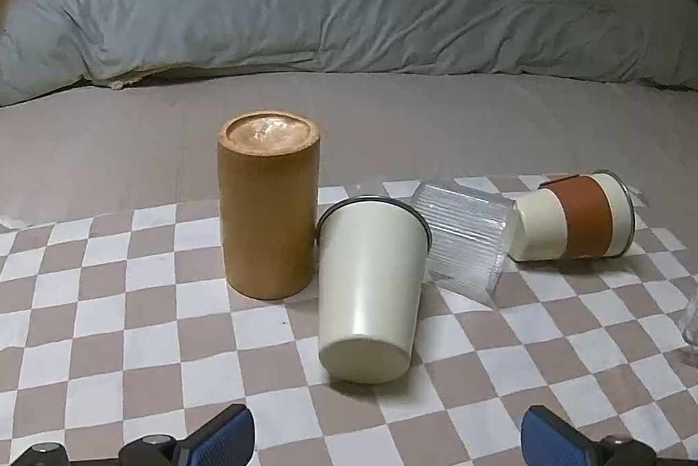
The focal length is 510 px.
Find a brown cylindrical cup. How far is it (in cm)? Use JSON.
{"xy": [270, 204], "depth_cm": 31.6}
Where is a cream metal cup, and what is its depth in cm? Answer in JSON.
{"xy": [372, 292], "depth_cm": 30.3}
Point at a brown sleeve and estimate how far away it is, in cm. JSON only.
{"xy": [576, 219], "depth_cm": 40.0}
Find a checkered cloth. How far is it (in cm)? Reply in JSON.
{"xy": [48, 307], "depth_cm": 32.4}
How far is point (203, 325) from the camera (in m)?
0.337
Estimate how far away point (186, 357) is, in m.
0.316
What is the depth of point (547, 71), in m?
1.078
